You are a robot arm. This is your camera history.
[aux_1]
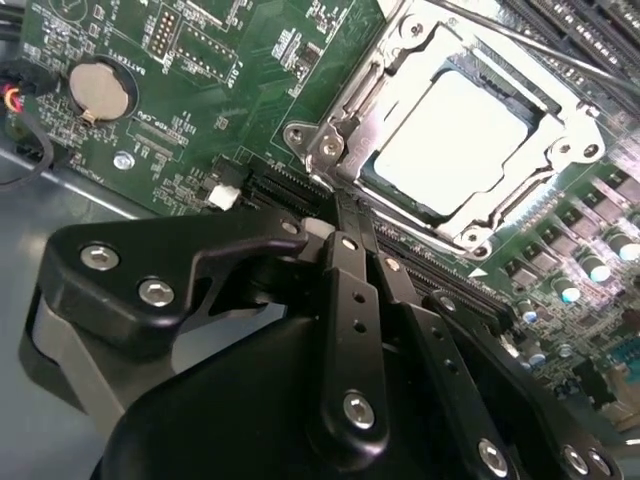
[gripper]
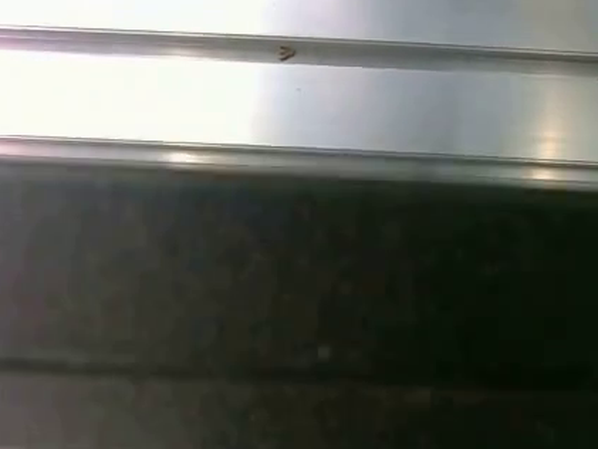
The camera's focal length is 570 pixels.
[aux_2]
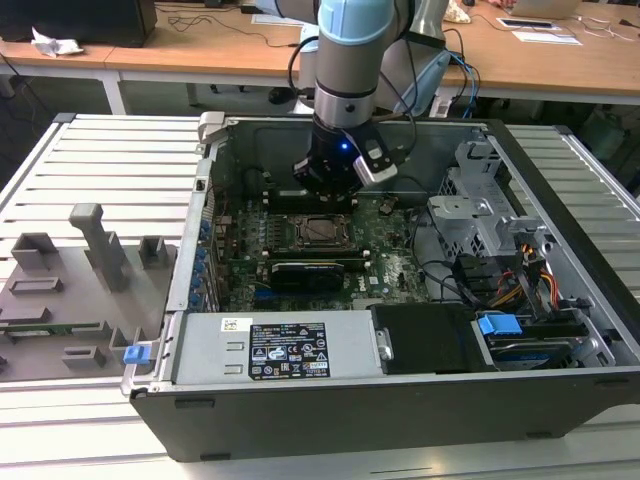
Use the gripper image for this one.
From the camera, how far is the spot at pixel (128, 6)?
8.1 in
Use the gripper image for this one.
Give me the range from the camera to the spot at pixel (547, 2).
7.8 in
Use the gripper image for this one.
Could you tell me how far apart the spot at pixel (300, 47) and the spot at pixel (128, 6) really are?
2.5 in
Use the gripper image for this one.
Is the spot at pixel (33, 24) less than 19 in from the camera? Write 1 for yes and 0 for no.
1
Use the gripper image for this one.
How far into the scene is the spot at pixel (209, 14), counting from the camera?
8.0 in
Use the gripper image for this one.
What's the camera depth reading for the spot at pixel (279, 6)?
8.0 in
